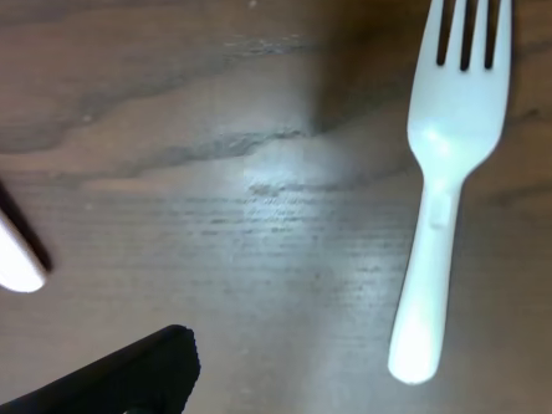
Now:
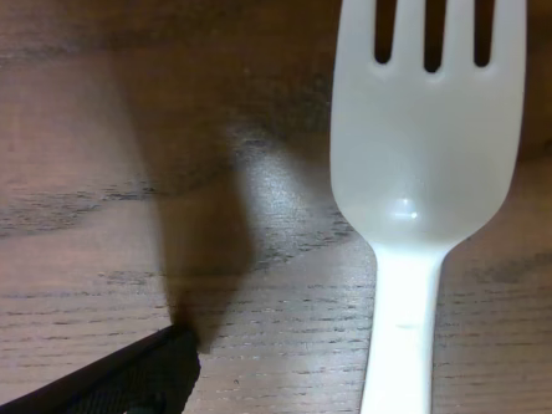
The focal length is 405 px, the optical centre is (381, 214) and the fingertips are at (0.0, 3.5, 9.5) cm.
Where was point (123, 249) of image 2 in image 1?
[269, 170]
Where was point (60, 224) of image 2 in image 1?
[238, 152]
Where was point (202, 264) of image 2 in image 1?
[313, 183]
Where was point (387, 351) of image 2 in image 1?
[423, 245]
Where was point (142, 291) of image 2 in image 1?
[272, 200]
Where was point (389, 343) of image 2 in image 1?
[425, 239]
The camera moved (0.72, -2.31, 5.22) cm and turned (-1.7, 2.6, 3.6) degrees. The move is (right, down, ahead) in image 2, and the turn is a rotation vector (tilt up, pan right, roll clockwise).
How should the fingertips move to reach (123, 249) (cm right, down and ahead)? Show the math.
Match in image 1: (269, 170)
Lens distortion: small
With the camera's turn undone = (269, 170) rotated by (1.7, -2.6, -3.6) degrees = (246, 165)
Parallax in x = 246 - 123 = 123 px
Pixels from centre = 246 - 381 = -135 px
Depth = (focal length * move right - pixels from centre * move ahead) / parallax = (405 * 0.72 - (-135) * 5.22) / 123 = (291.6 - (-704.7)) / 123 = 996.3 / 123 = 8.1 cm
Right of the camera = (x - centre x) * depth / focal length = (123 - 381) * 8.1 / 405 = -5.2 cm
Down from the camera = (y - centre y) * depth / focal length = (249 - 214) * 8.1 / 405 = 0.7 cm
From the fingertips = (right, down, depth) - fingertips = (-5.2, 0.7, 8.1) - (0.0, 3.5, 9.5) = (-5.2, -2.8, -1.4) cm
Would closing now pinch that exact spot? no
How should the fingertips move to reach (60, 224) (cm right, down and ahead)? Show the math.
Match in image 1: (238, 152)
Lens distortion: small
With the camera's turn undone = (238, 152) rotated by (1.7, -2.6, -3.6) degrees = (212, 148)
Parallax in x = 212 - 60 = 152 px
Pixels from centre = 212 - 381 = -169 px
Depth = (focal length * move right - pixels from centre * move ahead) / parallax = (405 * 0.72 - (-169) * 5.22) / 152 = (291.6 - (-882.18)) / 152 = 1173.78 / 152 = 7.7 cm
Right of the camera = (x - centre x) * depth / focal length = (60 - 381) * 7.7 / 405 = -6.1 cm
Down from the camera = (y - centre y) * depth / focal length = (224 - 214) * 7.7 / 405 = 0.2 cm
From the fingertips = (right, down, depth) - fingertips = (-6.1, 0.2, 7.7) - (0.0, 3.5, 9.5) = (-6.1, -3.3, -1.8) cm
Would closing now pinch that exact spot? no
